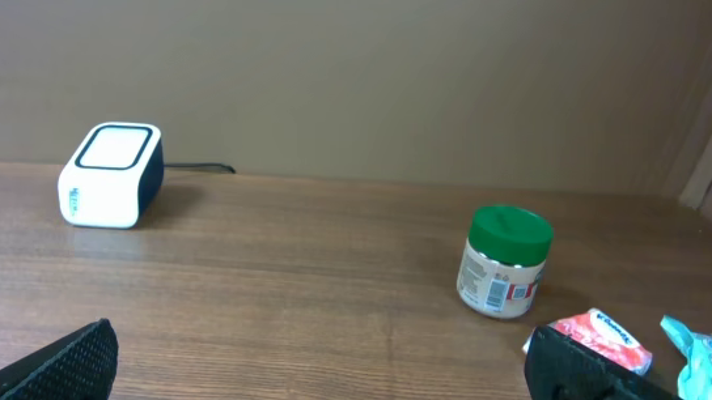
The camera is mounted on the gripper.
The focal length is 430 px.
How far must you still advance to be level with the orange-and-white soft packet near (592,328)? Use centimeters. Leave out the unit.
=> 18
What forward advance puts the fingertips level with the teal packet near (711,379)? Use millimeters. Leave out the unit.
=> 144
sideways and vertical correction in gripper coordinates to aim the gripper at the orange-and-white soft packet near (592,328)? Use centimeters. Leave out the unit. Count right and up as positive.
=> (21, -16)
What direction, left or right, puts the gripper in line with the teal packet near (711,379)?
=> right
